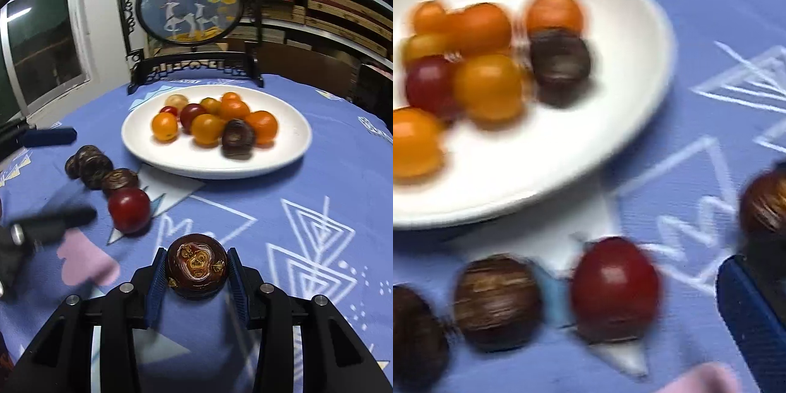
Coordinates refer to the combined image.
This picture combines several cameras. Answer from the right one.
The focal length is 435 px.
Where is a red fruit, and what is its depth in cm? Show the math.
Pixel: (616, 289)
Endpoints: (568, 296), (663, 286)
Span in the image = √((663 − 568)² + (296 − 286)²) = 96 px
True span ≈ 3.4 cm
Depth = focal length × true span / span in the image = 435 × 3.4 / 96 = 15.4 cm
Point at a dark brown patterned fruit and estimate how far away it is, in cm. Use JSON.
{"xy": [780, 203], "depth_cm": 15.0}
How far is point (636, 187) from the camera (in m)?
0.21
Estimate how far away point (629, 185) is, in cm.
20.9
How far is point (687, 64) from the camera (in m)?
0.27
